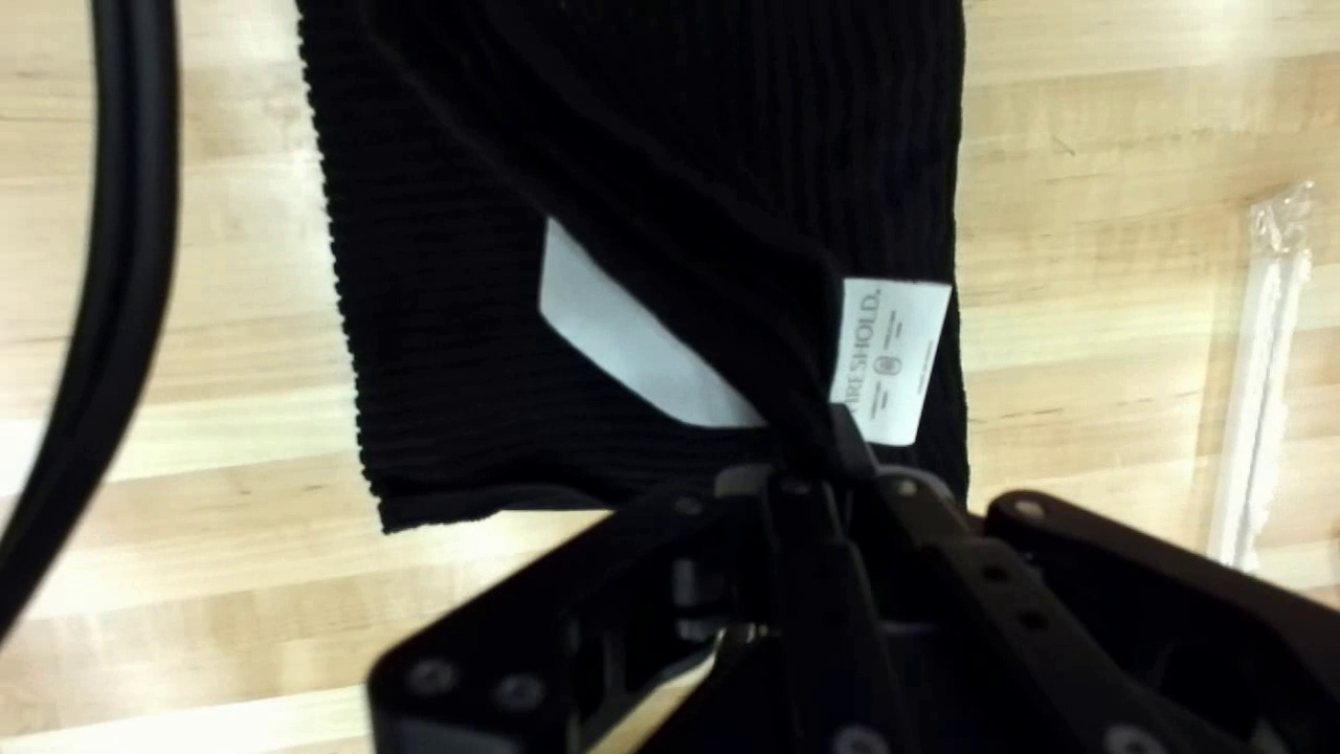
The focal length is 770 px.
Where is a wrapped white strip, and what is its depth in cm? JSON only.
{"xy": [1262, 389], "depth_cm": 30.8}
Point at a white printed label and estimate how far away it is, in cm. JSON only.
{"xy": [891, 355], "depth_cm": 17.1}
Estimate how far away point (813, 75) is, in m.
0.24
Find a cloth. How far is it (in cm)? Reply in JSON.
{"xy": [451, 346], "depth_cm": 24.3}
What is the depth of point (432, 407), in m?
0.25
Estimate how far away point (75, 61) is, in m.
0.23
